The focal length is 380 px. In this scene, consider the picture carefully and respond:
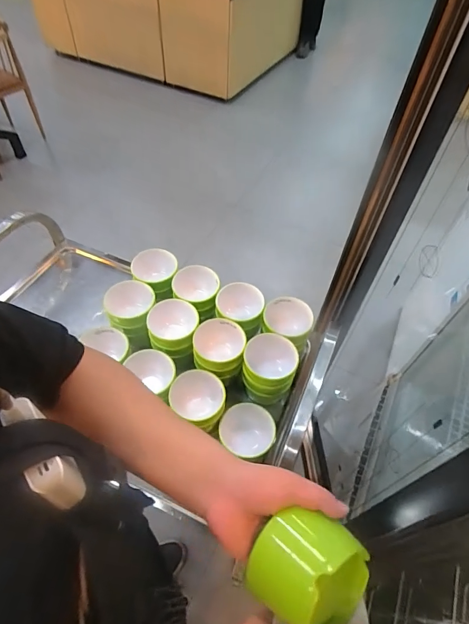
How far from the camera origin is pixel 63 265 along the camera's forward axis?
3.648ft

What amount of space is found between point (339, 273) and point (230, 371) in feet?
1.255

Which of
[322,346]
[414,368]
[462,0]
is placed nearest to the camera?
[462,0]

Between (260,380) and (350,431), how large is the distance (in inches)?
36.07

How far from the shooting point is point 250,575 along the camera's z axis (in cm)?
37.3

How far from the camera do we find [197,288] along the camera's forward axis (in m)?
0.937

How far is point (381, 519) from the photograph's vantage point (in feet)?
2.898

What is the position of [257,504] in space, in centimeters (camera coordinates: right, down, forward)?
(2.3, 19.0, 37.5)

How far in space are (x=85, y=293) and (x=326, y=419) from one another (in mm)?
966

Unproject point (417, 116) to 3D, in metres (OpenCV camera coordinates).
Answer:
(0.305, -0.327, 0.637)

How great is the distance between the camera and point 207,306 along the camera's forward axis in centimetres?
88.8

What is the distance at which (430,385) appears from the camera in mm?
1156

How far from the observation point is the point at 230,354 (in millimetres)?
826

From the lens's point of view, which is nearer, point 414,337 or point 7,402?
point 7,402

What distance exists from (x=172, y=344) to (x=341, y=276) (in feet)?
1.484

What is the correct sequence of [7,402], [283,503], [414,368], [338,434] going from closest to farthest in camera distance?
1. [7,402]
2. [283,503]
3. [414,368]
4. [338,434]

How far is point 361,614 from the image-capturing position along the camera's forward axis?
36.7 cm

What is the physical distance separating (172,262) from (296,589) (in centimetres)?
75.2

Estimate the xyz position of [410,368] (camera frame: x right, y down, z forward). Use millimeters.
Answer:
(573, 185, 1240)

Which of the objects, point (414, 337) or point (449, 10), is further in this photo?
point (414, 337)

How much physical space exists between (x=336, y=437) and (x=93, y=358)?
1.223m

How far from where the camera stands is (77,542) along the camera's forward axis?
0.915 feet
